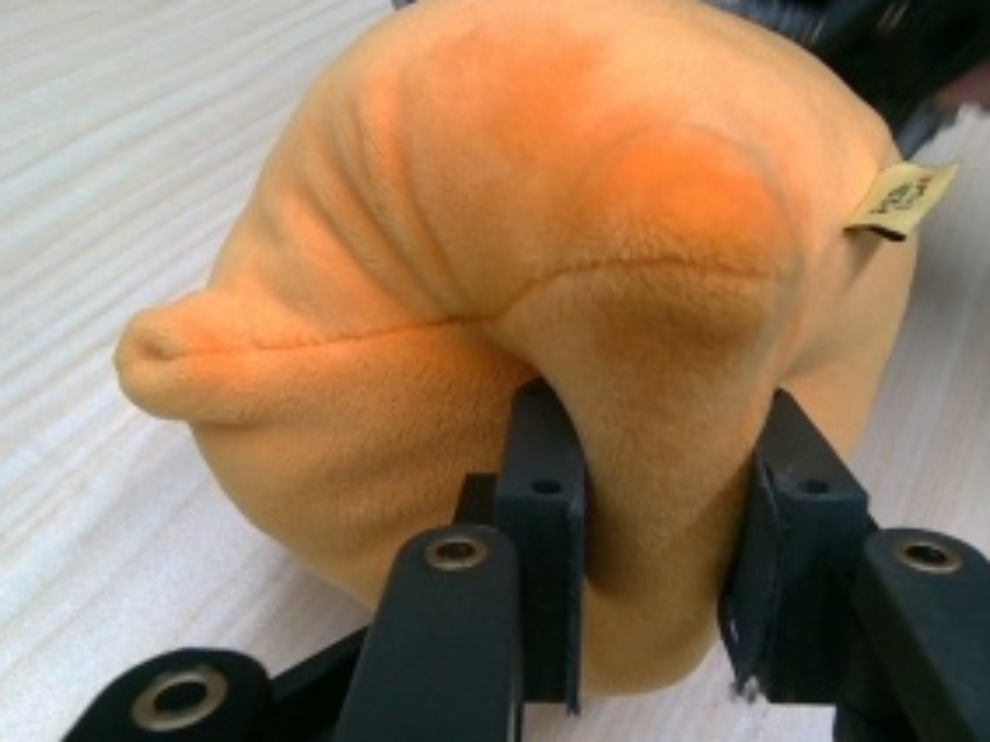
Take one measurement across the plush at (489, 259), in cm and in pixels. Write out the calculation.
Physical size ≈ 6.9 cm
Edge pixels: (296, 119), (751, 451)
Size in the image = √((751 − 296)² + (451 − 119)²) = 563 px
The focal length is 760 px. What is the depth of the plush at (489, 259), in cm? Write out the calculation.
Distance from the camera = focal length × physical size ÷ size in the image = 760 × 6.9 ÷ 563 = 9.3 cm
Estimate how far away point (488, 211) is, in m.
0.10
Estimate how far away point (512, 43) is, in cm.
8.7
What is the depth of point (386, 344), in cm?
9.4
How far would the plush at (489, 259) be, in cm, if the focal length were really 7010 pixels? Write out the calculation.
Distance from the camera = focal length × physical size ÷ size in the image = 7010 × 6.9 ÷ 563 = 85.9 cm
